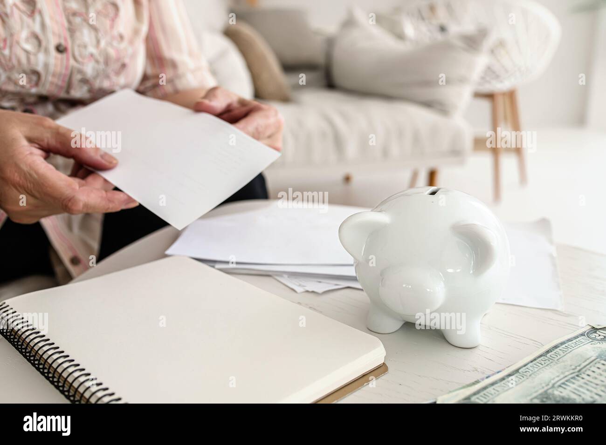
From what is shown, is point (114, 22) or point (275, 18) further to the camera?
point (275, 18)

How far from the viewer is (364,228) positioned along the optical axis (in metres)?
0.43

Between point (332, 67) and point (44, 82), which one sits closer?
point (44, 82)

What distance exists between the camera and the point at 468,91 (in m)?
1.96

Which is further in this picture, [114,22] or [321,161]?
[321,161]

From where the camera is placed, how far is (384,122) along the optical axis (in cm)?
181

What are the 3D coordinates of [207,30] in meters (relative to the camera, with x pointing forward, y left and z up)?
(2.21, 0.40, 0.80)

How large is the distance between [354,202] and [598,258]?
1683 mm

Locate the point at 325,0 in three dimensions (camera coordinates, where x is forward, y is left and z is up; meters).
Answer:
(3.81, -0.16, 1.59)

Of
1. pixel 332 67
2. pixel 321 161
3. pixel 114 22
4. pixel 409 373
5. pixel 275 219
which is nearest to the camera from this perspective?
pixel 409 373

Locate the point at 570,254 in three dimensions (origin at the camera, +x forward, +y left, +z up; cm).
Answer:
(65, -33, -4)

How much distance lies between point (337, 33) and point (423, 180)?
2.77 ft

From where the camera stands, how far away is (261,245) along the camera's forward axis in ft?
2.08

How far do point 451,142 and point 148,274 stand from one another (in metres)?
1.51

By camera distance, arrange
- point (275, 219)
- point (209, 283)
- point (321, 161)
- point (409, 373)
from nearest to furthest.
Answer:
point (409, 373) < point (209, 283) < point (275, 219) < point (321, 161)

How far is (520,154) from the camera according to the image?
2502mm

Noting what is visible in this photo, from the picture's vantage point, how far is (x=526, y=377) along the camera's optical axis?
0.37m

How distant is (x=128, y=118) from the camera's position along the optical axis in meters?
0.71

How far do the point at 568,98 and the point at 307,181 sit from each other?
7.67 feet

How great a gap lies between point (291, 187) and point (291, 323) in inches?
85.4

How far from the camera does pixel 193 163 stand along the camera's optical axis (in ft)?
1.90

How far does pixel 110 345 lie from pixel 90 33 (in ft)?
2.03

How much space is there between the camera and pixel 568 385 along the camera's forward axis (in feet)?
1.19
